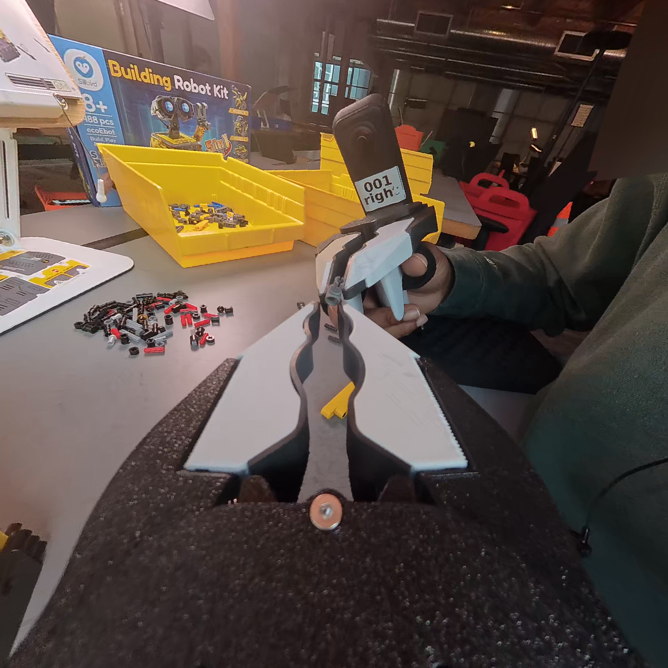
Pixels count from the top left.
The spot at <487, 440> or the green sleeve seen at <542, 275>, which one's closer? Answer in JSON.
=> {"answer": "spot at <487, 440>"}
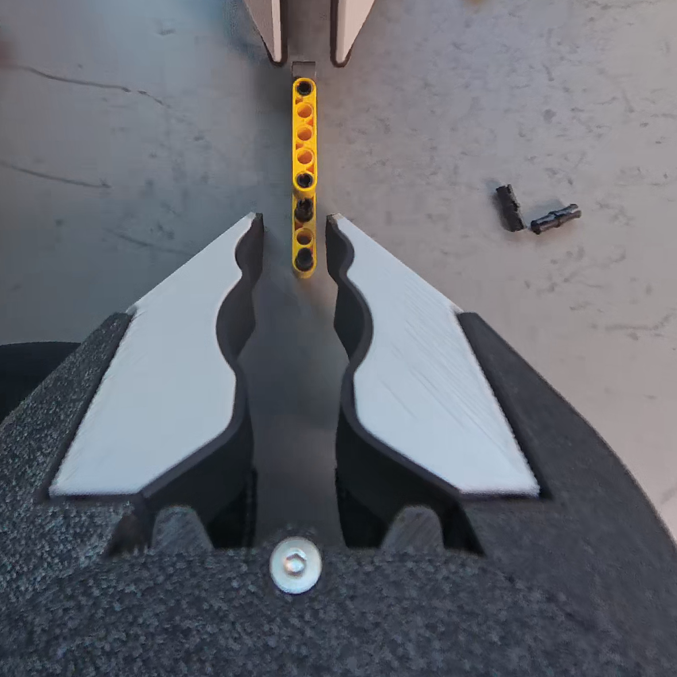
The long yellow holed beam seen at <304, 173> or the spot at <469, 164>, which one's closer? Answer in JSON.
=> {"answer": "long yellow holed beam seen at <304, 173>"}
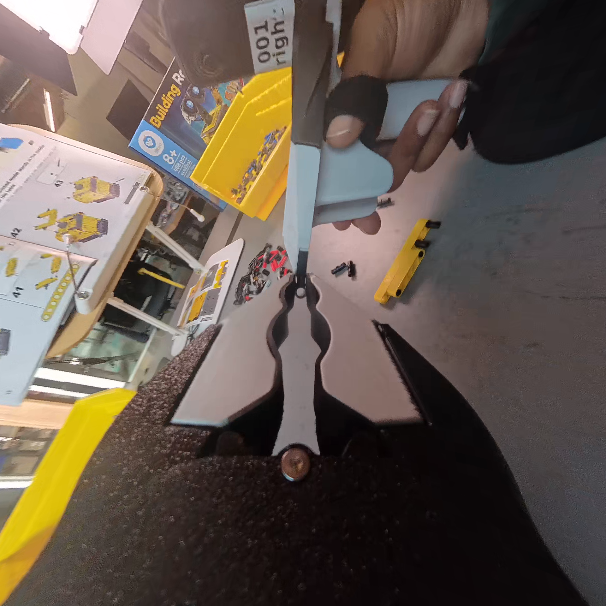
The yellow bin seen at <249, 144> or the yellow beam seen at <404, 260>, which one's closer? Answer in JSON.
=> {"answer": "yellow beam"}
